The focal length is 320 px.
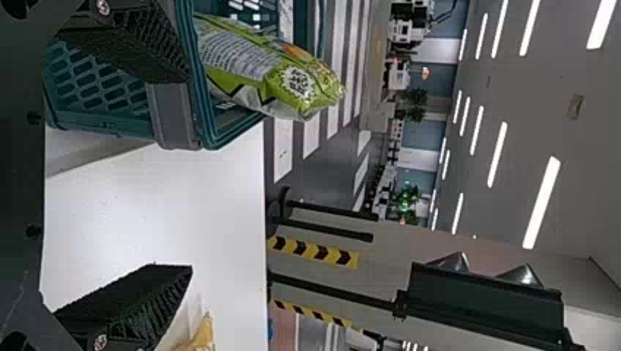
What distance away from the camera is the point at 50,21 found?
0.13 m

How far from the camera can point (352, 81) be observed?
5.25 meters

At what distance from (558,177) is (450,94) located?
11287mm

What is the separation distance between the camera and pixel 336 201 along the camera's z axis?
18.178 ft

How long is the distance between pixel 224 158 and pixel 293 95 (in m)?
0.32

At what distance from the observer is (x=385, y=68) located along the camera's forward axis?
8768mm

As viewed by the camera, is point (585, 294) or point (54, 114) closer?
point (54, 114)

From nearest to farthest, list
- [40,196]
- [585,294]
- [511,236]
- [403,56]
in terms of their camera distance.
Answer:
[40,196], [585,294], [511,236], [403,56]

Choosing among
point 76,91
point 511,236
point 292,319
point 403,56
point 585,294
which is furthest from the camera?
point 403,56

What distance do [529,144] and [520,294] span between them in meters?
3.72

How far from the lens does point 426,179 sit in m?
14.60

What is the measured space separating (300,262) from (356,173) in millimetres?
4886

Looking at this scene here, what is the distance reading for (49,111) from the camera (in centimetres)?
26.6

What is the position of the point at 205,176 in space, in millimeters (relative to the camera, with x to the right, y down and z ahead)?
(-170, 4, 514)

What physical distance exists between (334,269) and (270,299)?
2.372 ft

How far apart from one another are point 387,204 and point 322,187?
247.38 inches

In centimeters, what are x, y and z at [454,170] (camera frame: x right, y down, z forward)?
(464.2, -11.9, 1020.5)

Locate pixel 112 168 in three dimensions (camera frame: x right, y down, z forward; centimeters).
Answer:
(-21.8, -0.6, 34.6)

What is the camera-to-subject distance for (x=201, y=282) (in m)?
0.55

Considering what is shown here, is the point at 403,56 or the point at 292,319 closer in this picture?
the point at 292,319

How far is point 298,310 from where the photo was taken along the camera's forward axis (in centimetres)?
290.1

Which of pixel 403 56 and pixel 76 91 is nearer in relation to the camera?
pixel 76 91

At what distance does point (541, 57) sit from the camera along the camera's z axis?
4.57 metres
